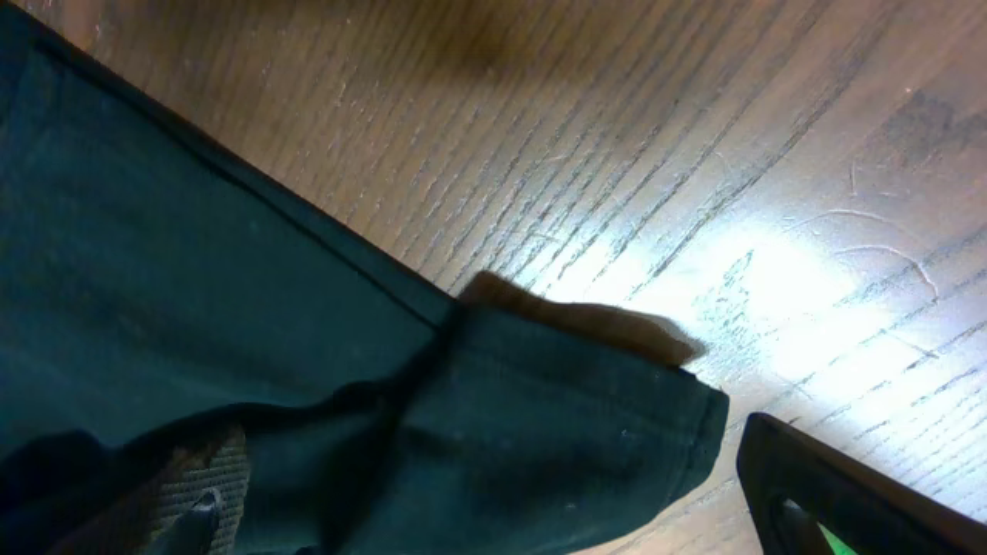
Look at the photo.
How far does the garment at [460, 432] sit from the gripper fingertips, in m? Close to 0.071 meters.
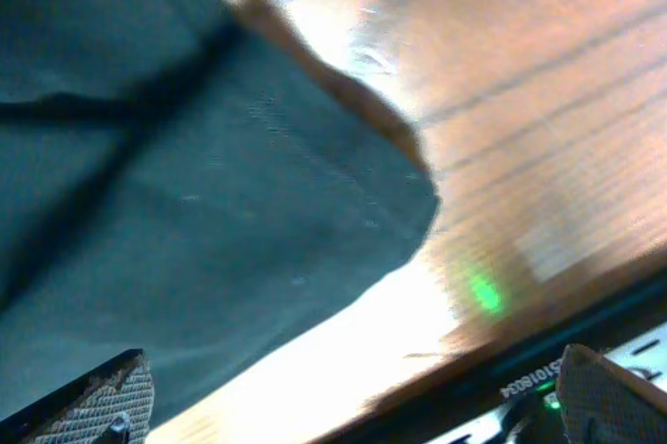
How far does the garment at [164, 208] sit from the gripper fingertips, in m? Close to 0.082 meters.
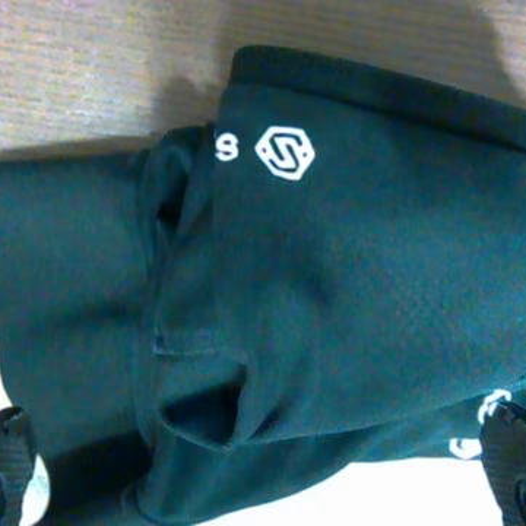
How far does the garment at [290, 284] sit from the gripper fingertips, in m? Close to 0.056 meters.
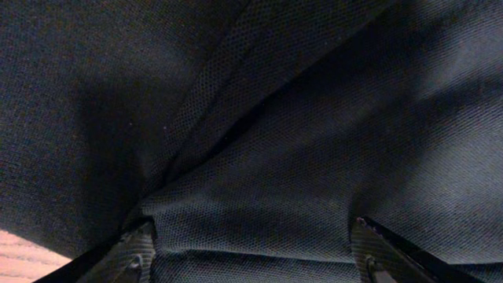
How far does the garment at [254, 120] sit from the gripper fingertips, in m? Close to 0.042 meters.
